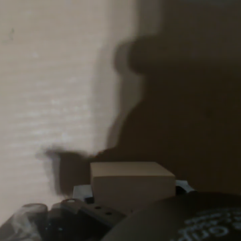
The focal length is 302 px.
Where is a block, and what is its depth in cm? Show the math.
Pixel: (132, 182)
Edges: (91, 188), (174, 188)
Span in the image = 174 - 91 = 83 px
Real span: about 4.5 cm
Depth = focal length * real span / span in the image = 302 * 4.5 / 83 = 16.4 cm
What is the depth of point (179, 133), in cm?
24.0
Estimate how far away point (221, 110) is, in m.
0.238
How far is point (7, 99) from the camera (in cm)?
24.2
